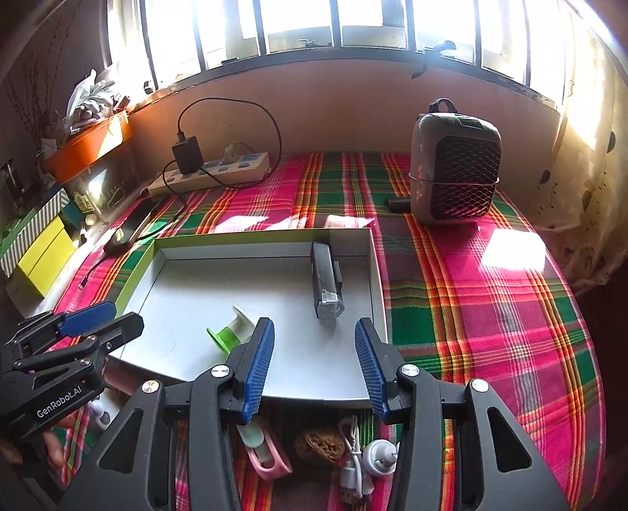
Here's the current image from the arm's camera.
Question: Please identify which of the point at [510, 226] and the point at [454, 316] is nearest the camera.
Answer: point at [454, 316]

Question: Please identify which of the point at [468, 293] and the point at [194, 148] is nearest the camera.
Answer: point at [468, 293]

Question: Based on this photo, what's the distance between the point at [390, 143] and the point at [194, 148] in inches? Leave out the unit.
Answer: 15.1

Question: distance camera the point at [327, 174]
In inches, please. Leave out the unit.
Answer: 14.9

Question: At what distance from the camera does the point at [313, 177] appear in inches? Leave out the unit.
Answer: 14.8

